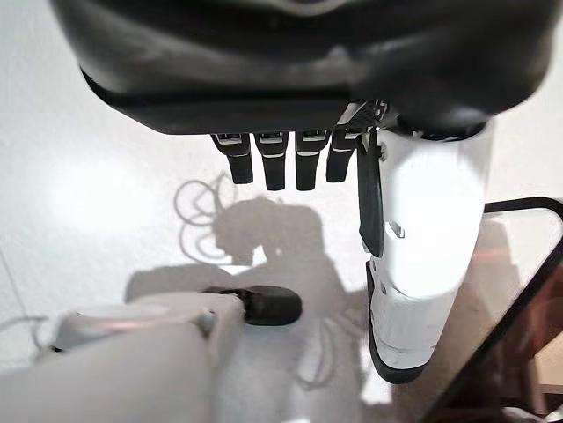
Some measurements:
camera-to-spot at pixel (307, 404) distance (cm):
47
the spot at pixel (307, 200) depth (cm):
57
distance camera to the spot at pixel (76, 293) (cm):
47
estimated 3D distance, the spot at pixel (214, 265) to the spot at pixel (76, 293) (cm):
23
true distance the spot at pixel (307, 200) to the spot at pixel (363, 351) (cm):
29
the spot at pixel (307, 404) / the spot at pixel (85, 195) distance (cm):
53
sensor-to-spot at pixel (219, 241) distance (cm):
53
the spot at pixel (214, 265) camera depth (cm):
51
